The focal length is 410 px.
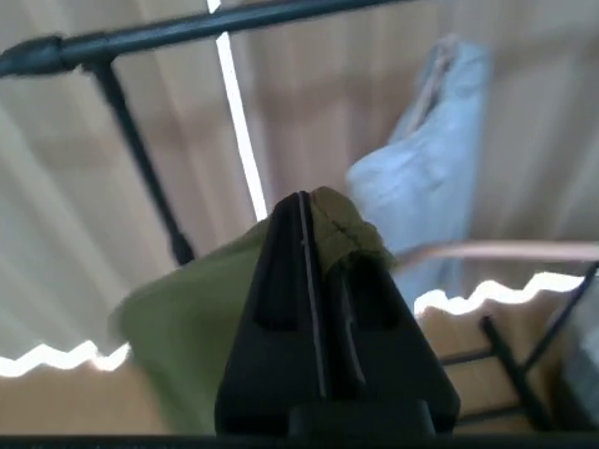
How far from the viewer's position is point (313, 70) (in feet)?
2.352

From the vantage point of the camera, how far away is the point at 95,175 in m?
0.816

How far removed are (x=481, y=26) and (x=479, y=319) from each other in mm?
1000

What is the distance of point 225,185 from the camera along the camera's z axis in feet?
2.904

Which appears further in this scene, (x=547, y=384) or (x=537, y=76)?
(x=547, y=384)

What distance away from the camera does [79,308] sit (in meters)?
1.180

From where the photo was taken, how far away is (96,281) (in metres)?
1.080

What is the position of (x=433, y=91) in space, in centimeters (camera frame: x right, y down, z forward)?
(20.6, -20.6, 64.1)

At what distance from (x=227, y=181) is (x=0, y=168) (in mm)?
448

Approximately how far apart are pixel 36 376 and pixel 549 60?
1862 millimetres

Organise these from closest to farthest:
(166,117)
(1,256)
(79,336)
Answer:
(166,117), (1,256), (79,336)

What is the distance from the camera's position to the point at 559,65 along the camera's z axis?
2.541 feet

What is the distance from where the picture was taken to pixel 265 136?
2.636 feet

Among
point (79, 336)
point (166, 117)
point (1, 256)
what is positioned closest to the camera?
point (166, 117)

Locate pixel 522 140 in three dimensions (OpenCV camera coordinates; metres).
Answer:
(0.479, -0.182, 0.898)

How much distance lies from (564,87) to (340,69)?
45.3cm

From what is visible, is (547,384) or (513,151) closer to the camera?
(513,151)

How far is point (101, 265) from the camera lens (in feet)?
3.382

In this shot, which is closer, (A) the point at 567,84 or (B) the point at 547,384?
(A) the point at 567,84

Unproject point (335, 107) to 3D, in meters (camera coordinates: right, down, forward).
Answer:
(0.065, -0.222, 0.778)

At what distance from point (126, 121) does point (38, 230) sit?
2.261ft

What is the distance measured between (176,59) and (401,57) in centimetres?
38.8

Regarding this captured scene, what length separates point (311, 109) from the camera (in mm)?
772
